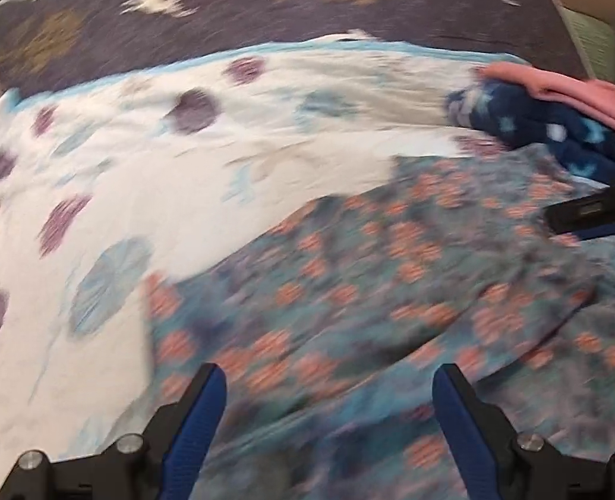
[request] does the point at (x=66, y=456) sit closer to the lens than the quilt seen at (x=166, y=169) does
[reply] Yes
[request] What's the camera's distance to the point at (x=612, y=415)?
[reply] 12.7 cm
[request] Compare the depth of the point at (x=45, y=226) and the point at (x=71, y=433). Which is farther?
[reply] The point at (x=45, y=226)
[request] Work out which of the point at (x=448, y=185) and the point at (x=482, y=264) is closer to the camera.
[reply] The point at (x=482, y=264)
[request] I want to know how far the point at (x=446, y=138) is from the camera.
[reply] 41.1 cm
